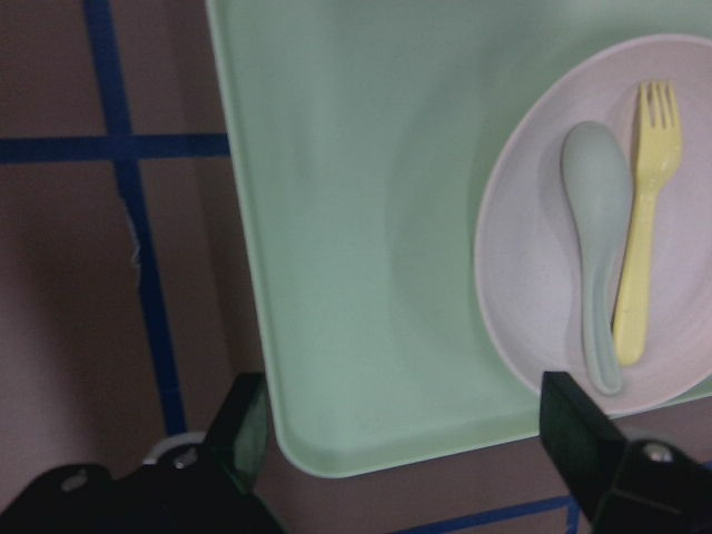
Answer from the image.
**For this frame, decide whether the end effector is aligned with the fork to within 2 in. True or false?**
false

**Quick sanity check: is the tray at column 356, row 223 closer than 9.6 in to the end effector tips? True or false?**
true

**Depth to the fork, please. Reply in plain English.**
About 11 in.

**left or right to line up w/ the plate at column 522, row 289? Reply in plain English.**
The answer is right.

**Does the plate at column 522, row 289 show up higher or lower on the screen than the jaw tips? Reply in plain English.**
The plate at column 522, row 289 is higher in the image.

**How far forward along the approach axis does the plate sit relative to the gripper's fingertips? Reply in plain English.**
Estimated 5 in.

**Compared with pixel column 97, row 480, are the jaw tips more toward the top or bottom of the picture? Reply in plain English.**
The jaw tips are closer to the top edge than pixel column 97, row 480.

